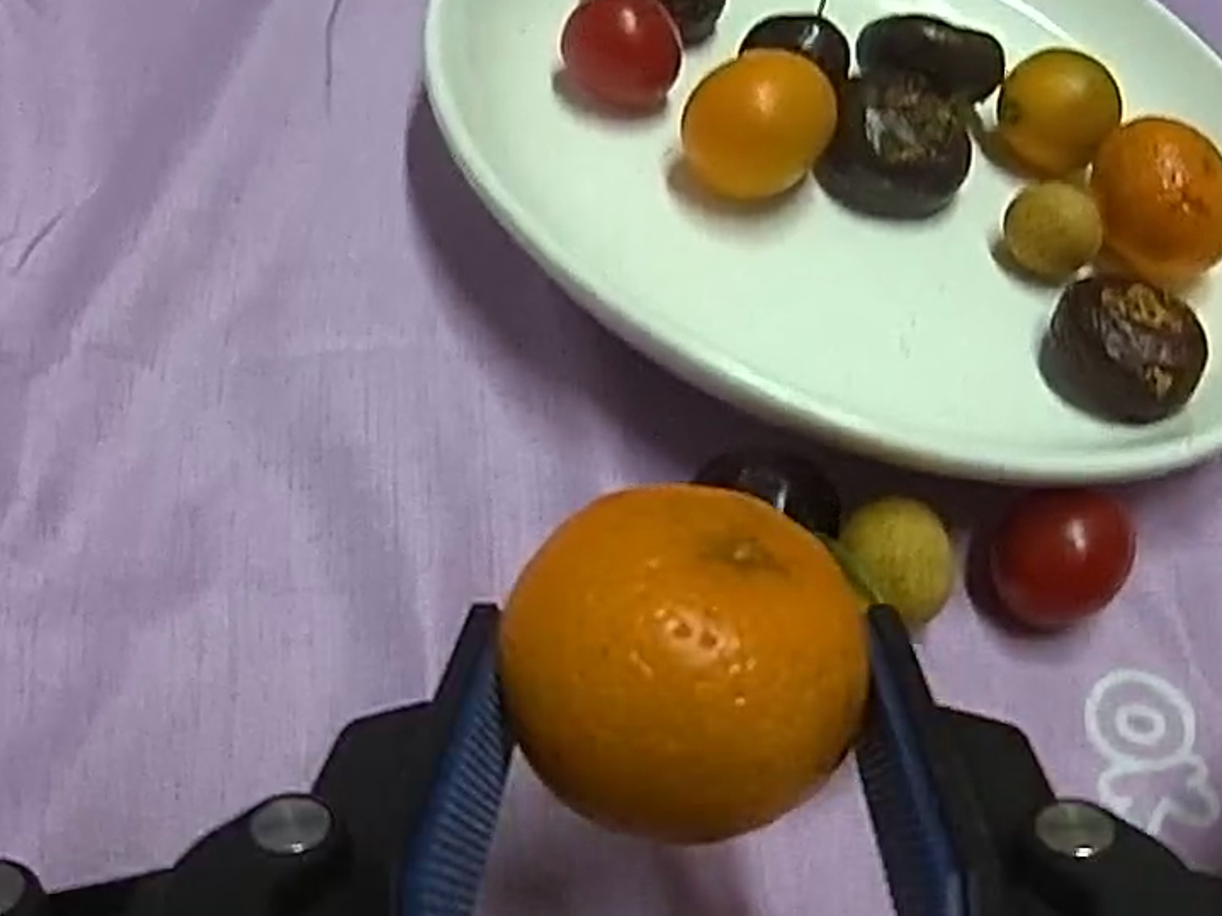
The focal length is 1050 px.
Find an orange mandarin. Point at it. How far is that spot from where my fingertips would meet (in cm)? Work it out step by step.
Where the fingertips would meet: at (675, 637), depth ≈ 13.1 cm
Orange mandarin: at (682, 663), depth ≈ 9.5 cm
Forward = object depth − fingertip depth = 9.5 − 13.1 = -3.6 cm
Right of the fingertips ≈ 0.1 cm
Down from the fingertips ≈ -0.7 cm
Total distance = √(forward² + right² + down²) = √((-3.6)² + 0.1² + (-0.7)²) = 3.7 cm
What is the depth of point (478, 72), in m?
0.247
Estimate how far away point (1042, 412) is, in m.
0.233
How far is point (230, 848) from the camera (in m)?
0.073
